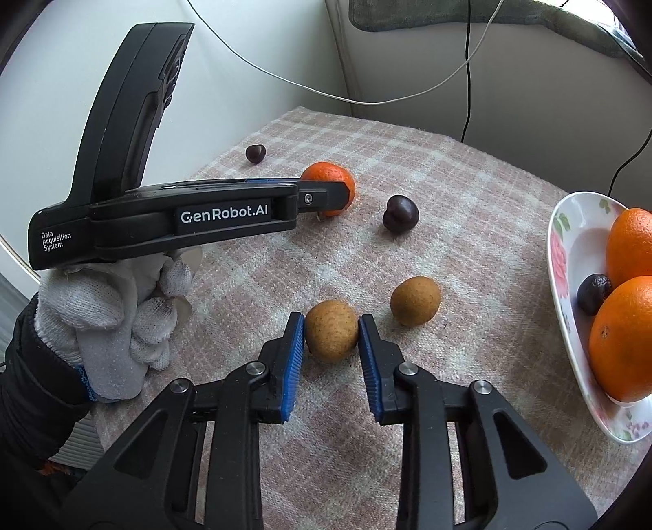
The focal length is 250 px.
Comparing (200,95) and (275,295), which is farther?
(200,95)

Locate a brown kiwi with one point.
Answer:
(331, 329)

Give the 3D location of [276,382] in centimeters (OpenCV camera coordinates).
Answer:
(-1.7, 4.0, 7.3)

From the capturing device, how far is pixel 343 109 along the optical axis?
17.49 inches

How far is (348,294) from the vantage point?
147 millimetres

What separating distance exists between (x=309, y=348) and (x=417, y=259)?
8.5 centimetres

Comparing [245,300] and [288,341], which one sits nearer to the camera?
[288,341]

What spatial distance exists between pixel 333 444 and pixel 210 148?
365 mm

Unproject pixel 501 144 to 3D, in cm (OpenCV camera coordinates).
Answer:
(24.7, -16.1, 26.9)

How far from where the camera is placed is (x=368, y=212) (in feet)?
0.603

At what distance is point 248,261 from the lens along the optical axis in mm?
179

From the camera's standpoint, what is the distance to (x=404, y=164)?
0.677ft

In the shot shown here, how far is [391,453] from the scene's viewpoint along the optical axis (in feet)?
0.288

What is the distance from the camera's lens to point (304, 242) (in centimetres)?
18.0

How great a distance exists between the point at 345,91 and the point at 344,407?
51.4 centimetres

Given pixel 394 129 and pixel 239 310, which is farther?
pixel 394 129

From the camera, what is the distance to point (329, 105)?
0.418 metres
